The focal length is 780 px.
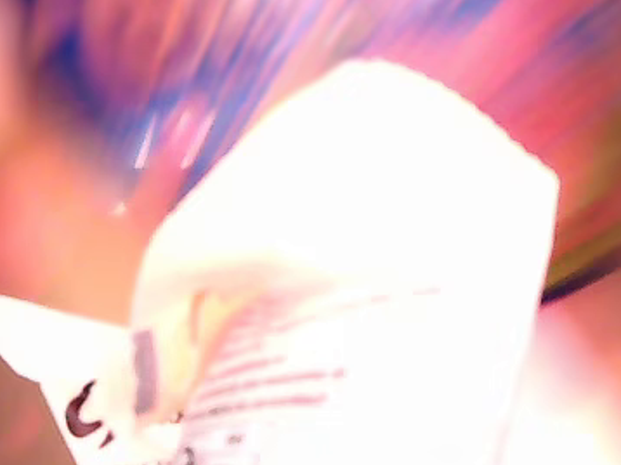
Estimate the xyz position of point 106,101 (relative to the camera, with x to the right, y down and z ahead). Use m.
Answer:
(-0.054, -0.034, 0.209)

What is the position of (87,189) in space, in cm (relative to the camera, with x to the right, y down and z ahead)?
(-5.9, -1.1, 20.8)

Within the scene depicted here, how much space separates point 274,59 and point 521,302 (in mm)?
146

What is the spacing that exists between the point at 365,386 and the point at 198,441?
2.0cm

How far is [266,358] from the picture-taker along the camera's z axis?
81 mm

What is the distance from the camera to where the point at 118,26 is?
21.0cm

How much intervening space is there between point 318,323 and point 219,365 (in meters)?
0.015

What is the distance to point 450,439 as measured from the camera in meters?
0.074

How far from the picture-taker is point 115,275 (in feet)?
0.682

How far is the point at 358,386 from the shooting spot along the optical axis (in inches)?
2.93

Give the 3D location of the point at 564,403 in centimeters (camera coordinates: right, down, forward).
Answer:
(7.0, 4.7, 21.8)

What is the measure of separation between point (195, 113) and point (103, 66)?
2.7 cm

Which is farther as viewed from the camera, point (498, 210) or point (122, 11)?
point (122, 11)

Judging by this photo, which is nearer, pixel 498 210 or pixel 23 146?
pixel 498 210

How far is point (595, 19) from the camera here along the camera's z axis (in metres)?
0.223

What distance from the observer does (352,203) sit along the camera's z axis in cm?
8.5

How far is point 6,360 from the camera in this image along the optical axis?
0.205m

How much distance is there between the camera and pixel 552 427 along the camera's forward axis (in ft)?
0.712

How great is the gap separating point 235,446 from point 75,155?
0.485 ft
